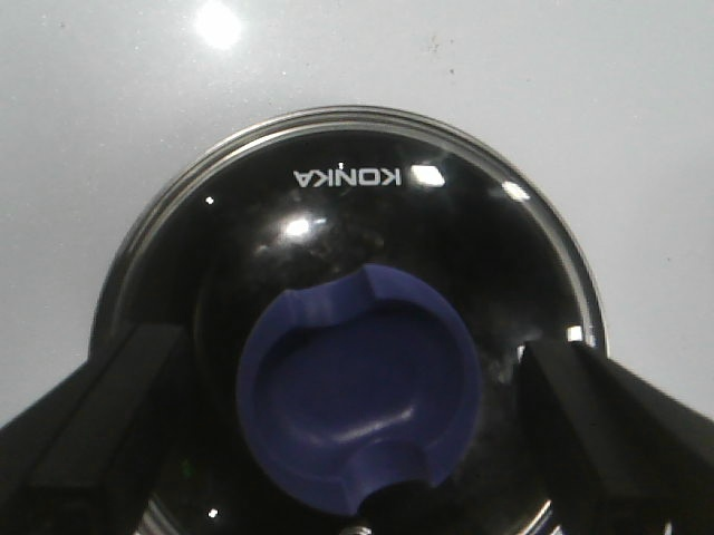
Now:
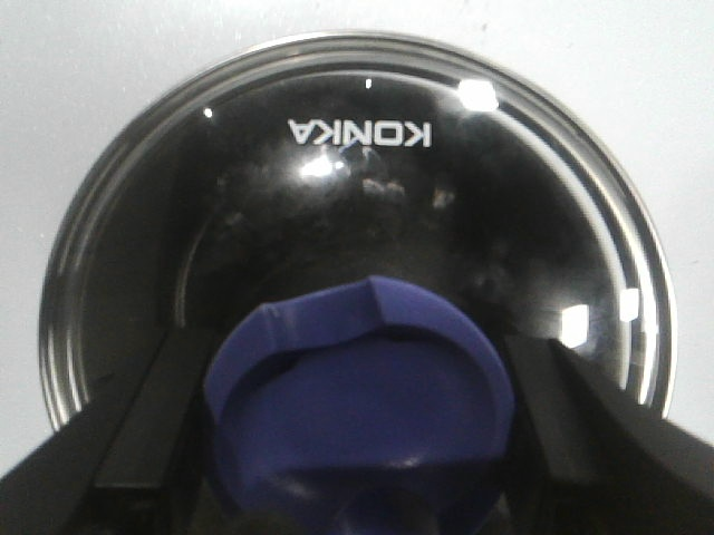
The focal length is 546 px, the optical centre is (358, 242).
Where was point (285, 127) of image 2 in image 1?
[290, 176]
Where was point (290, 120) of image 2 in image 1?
[294, 171]
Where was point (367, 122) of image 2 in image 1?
[352, 169]
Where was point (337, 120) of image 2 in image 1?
[330, 169]
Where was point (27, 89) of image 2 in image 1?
[61, 167]
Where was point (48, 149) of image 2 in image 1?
[80, 217]
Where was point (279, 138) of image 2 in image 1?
[287, 184]
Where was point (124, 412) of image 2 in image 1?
on the gripper
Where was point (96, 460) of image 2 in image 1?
on the gripper
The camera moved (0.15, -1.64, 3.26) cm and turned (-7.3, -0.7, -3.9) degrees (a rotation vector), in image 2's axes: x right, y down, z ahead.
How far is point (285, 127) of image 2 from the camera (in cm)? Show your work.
Same point in image 1: (290, 176)
Lens distortion: small
Without the rotation = (290, 176) rotated by (7.3, 0.7, 3.9) degrees = (302, 100)
Shift in y = 100 − 127 = -27 px
Pixels from centre = 100 − 242 = -142 px
Depth = (focal length × move down − pixels from centre × move ahead) ÷ shift = (546 × (-1.64) − (-142) × 3.26) ÷ (-27) = (-895.44 − (-462.92)) ÷ (-27) = -432.52 ÷ (-27) = 16.0 cm
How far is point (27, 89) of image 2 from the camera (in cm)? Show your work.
Same point in image 1: (61, 167)
Lens distortion: small
Without the rotation = (61, 167) rotated by (7.3, 0.7, 3.9) degrees = (70, 75)
Shift in x = 70 − 27 = 43 px
Pixels from centre = 70 − 358 = -288 px
Depth = (focal length × move right − pixels from centre × move ahead) ÷ shift = (546 × 0.15 − (-288) × 3.26) ÷ 43 = (81.9 − (-938.88)) ÷ 43 = 1020.78 ÷ 43 = 23.7 cm
